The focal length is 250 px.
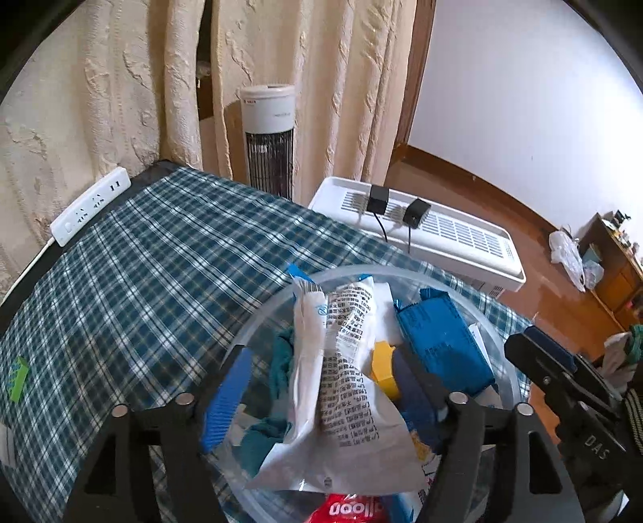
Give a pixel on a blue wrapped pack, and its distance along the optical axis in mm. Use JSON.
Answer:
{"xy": [442, 342], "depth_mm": 152}

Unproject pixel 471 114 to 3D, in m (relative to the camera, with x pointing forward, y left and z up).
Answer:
(1.520, -1.306, 1.493)

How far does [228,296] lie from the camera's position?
0.215 metres

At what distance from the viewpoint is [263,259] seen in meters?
0.245

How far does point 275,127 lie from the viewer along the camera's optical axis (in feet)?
1.416

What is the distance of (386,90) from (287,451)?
118.6cm

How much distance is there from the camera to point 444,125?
175.0 cm

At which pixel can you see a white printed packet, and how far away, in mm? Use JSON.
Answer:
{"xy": [342, 381], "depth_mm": 114}

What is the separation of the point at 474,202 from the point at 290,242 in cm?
226.7

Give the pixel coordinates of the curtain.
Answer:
(120,81)

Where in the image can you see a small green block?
(15,380)

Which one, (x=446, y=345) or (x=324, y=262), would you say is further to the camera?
(x=324, y=262)

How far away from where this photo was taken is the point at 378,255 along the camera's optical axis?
25.6 centimetres

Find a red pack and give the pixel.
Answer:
[354,509]

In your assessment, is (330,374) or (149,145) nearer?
(330,374)

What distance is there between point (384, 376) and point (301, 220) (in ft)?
0.670

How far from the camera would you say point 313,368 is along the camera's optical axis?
0.398 ft

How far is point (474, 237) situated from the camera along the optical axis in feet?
1.689

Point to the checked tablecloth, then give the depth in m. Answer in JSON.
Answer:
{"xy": [133, 281], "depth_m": 0.215}

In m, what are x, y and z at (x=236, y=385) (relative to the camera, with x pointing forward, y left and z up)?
(0.085, 0.033, -0.039)

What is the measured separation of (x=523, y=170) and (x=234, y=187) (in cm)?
248.1

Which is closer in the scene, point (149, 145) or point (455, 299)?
point (455, 299)

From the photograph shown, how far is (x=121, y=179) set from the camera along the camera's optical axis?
0.316 meters
